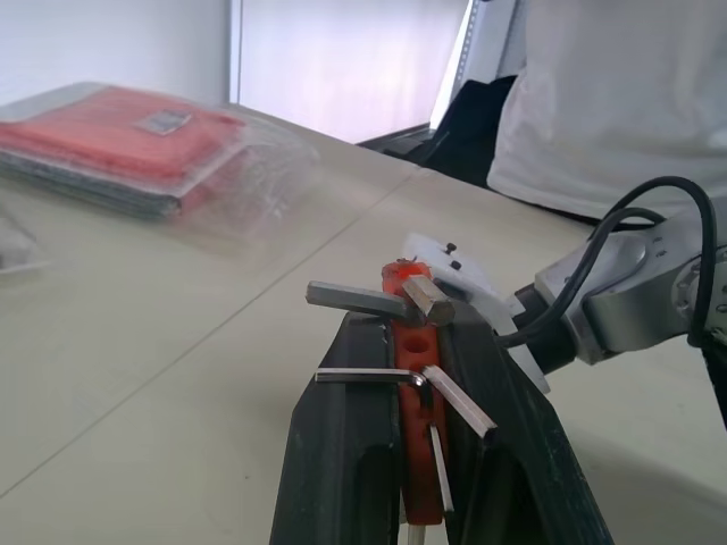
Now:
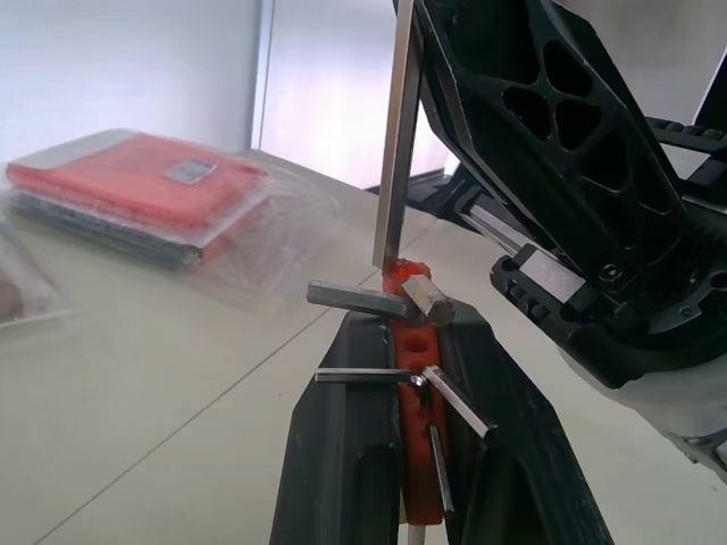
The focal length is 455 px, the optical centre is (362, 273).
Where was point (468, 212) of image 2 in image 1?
moved
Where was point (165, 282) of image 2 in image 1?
[145, 232]
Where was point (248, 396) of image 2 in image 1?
[232, 336]
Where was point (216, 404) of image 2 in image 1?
[201, 344]
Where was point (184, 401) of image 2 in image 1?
[169, 342]
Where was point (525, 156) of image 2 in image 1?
moved
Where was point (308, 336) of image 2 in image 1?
[290, 280]
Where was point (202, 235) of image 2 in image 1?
[180, 185]
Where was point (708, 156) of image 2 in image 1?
moved
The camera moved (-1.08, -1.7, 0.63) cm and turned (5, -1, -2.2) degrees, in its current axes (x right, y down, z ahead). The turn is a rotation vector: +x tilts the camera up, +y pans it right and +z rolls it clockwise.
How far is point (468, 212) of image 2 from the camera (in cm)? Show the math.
Same point in image 1: it moved, so can't triangulate
Depth ≈ 12.7 cm
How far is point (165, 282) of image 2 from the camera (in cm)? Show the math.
Same point in image 1: (145, 232)
Lens distortion: small
With the camera's turn undone = (145, 232) rotated by (-5, 1, 2.2) degrees = (157, 264)
Shift in y = 264 - 282 = -18 px
Pixels from centre = 264 - 273 = -9 px
Depth = (focal length · move down - pixels from centre · move ahead) / shift = (455 · (-1.7) - (-9) · 0.63) / (-18) = (-773.5 - (-5.67)) / (-18) = -767.83 / (-18) = 42.7 cm
